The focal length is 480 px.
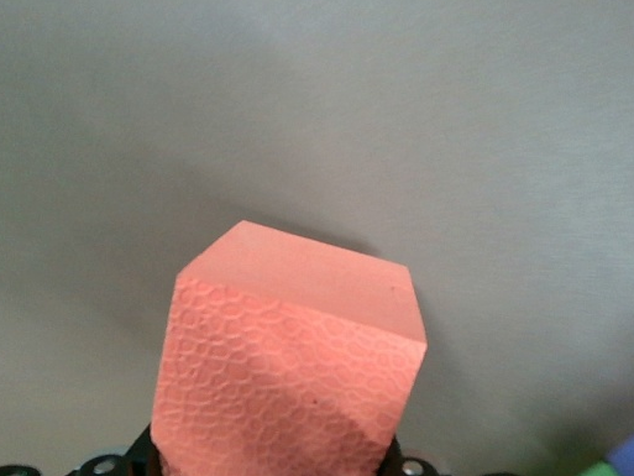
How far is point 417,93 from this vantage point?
0.169 m

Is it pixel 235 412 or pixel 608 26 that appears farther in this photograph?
pixel 608 26

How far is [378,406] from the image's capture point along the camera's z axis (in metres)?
0.107

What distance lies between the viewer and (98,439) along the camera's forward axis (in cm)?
21.8

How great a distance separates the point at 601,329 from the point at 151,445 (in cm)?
15.9

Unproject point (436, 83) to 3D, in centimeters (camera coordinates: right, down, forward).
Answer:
(4.1, -5.3, 16.8)

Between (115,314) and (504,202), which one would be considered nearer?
(504,202)

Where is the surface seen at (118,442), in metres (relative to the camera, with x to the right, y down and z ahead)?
(-0.093, 0.095, 0.217)

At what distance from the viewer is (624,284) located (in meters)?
0.172

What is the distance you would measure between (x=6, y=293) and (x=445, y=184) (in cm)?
19.3

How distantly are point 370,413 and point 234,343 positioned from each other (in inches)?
1.36

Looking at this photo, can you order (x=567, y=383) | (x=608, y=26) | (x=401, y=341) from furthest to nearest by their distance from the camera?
(x=567, y=383)
(x=608, y=26)
(x=401, y=341)

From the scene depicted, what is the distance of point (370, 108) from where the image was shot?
17.2cm

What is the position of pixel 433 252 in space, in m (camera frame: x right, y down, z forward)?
(0.043, 0.006, 0.179)

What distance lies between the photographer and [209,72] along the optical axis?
178 millimetres

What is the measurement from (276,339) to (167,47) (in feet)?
0.416

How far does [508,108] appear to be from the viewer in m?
0.166

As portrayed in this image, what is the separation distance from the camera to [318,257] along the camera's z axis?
5.51 inches

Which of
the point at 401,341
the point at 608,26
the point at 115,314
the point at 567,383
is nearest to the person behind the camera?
the point at 401,341

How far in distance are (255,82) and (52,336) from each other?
0.472 ft

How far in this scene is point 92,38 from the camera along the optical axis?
0.594ft

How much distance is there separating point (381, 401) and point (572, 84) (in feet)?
0.411

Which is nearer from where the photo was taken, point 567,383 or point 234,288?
point 234,288
